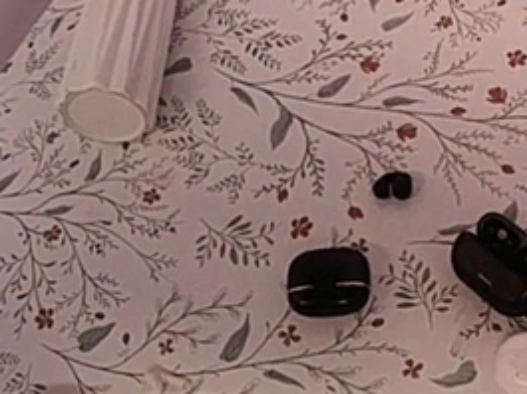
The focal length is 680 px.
<question>If told to leave out the narrower object, which of the white ribbed cylinder at (122, 28) or the shut black case at (331, 281) would you keep?</question>
<answer>The white ribbed cylinder</answer>
<question>Which item needs only a narrow doorway for the arm to carry it through, the white ribbed cylinder at (122, 28) or the shut black case at (331, 281)?</question>
<answer>The shut black case</answer>
